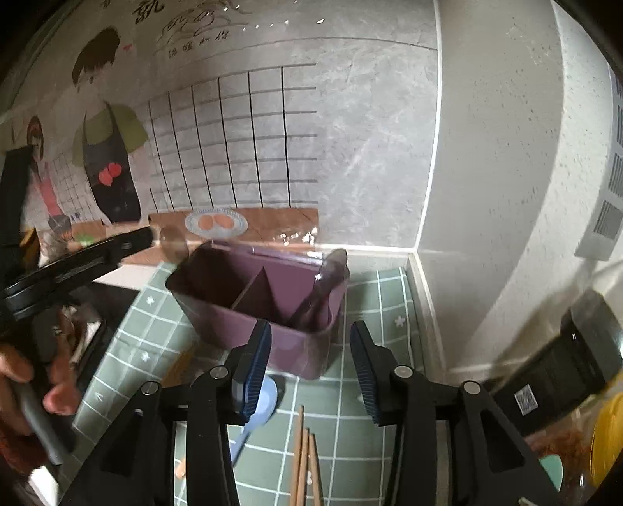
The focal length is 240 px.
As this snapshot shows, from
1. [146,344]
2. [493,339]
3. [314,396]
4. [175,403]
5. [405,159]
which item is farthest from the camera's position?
[146,344]

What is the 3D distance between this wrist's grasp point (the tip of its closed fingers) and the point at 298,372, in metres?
0.144

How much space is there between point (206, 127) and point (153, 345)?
12.47 inches

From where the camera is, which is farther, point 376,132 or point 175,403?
point 376,132

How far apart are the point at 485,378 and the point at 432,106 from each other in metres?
0.308

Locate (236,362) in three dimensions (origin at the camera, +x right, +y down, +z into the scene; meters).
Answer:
(-0.028, 0.037, 0.082)

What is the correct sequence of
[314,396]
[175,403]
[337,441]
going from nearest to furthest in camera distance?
[175,403]
[337,441]
[314,396]

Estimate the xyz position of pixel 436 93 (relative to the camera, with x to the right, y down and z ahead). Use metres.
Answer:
(0.147, -0.199, 0.197)

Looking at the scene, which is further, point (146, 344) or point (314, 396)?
point (146, 344)

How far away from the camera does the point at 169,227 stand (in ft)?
1.229

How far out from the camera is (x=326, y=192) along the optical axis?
30.6cm

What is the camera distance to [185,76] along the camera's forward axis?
0.686 feet

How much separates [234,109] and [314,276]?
0.228 meters

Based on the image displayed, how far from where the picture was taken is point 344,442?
7.65 inches

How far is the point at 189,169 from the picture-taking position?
30.1 centimetres

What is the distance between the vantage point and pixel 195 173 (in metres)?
0.305

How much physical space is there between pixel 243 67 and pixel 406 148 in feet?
0.733

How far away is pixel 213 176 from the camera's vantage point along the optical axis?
12.10 inches

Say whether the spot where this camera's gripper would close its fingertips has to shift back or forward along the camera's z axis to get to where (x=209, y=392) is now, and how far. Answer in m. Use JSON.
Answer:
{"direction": "back", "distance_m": 0.065}

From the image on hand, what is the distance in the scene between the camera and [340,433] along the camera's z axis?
203 mm

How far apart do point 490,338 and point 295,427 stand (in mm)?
209

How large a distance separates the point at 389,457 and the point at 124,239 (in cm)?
31.3

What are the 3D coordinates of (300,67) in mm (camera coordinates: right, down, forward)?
(-11, -223, 204)

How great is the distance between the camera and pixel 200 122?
0.255m

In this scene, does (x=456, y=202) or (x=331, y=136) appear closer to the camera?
(x=456, y=202)

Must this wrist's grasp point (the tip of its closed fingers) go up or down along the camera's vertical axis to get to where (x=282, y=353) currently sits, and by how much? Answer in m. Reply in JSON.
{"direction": "down", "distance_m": 0.051}

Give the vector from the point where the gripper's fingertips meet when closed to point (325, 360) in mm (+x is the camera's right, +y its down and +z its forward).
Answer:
(15, 62, 104)
